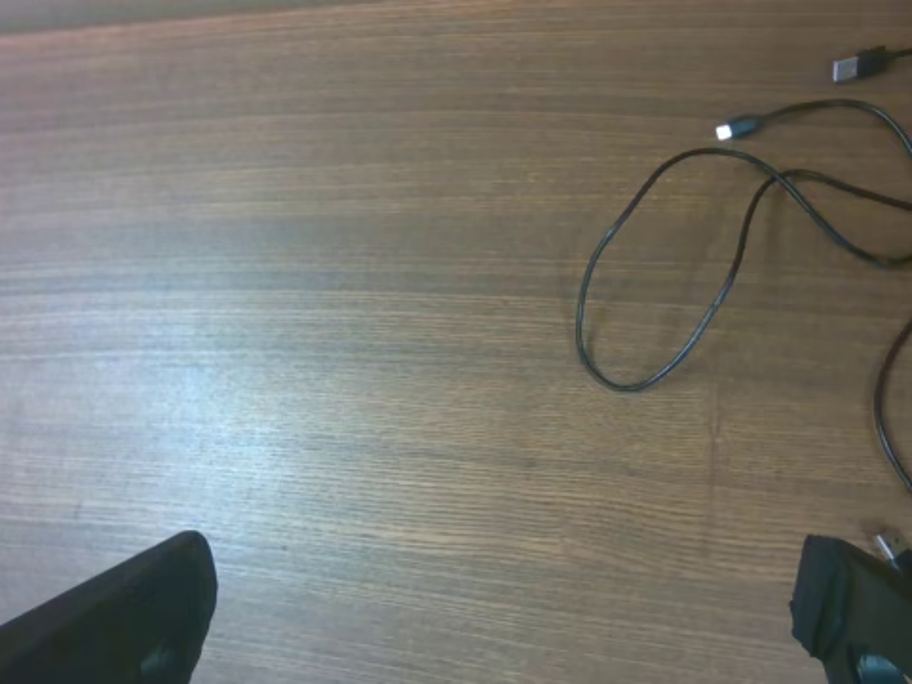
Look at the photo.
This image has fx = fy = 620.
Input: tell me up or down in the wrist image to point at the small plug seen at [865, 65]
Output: up
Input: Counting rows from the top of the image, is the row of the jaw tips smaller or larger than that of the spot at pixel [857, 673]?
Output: smaller
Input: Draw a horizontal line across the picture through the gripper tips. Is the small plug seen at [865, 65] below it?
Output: no
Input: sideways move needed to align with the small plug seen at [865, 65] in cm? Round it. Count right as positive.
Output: +22
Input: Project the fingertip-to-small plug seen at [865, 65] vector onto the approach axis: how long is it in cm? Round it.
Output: 35
